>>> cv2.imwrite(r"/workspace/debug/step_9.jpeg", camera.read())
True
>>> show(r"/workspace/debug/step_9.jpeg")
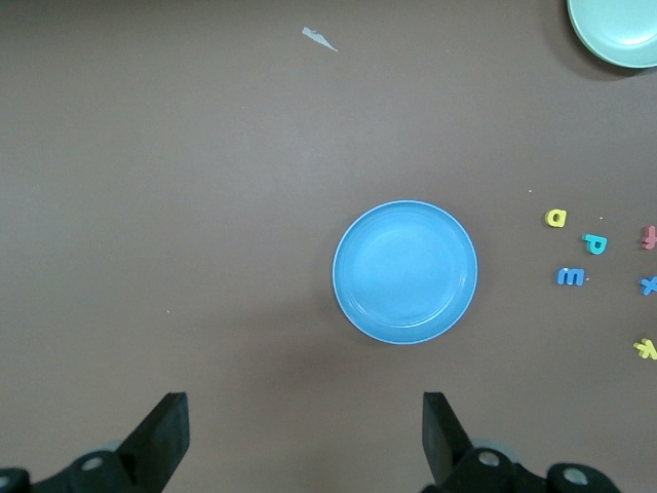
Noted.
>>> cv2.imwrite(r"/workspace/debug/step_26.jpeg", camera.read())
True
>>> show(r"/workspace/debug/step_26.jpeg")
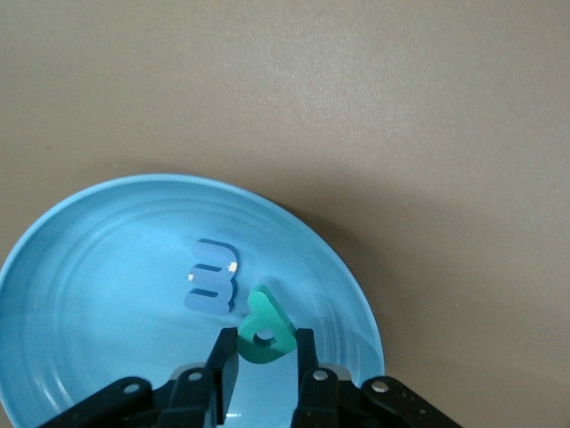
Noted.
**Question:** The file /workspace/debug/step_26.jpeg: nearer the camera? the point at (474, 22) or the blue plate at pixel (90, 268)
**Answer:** The point at (474, 22) is the nearer one.

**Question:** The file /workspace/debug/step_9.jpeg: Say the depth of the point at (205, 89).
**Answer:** Maybe 53.2 cm.

